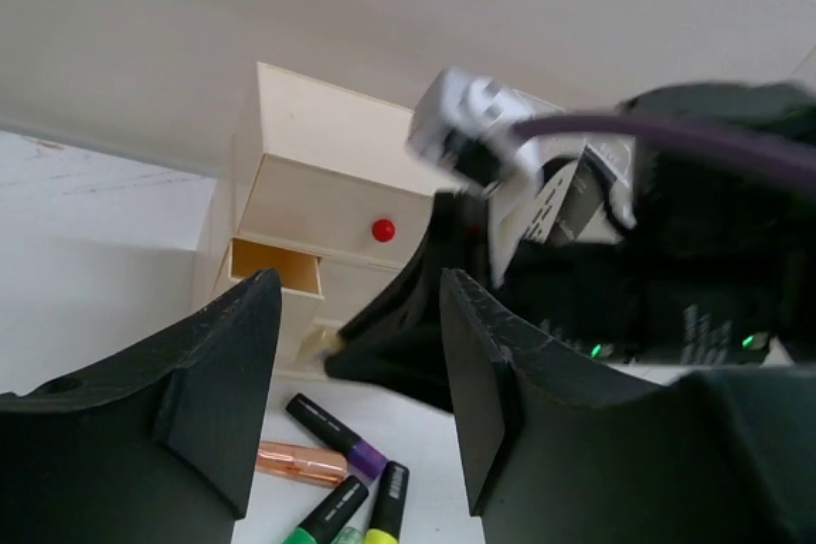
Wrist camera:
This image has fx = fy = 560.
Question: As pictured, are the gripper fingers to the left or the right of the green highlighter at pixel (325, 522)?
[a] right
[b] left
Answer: [a] right

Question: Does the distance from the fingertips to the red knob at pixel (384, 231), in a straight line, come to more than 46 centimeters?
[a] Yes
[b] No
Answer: [b] No

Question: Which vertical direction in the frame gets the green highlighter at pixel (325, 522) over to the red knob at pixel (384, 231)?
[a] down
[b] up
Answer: [b] up

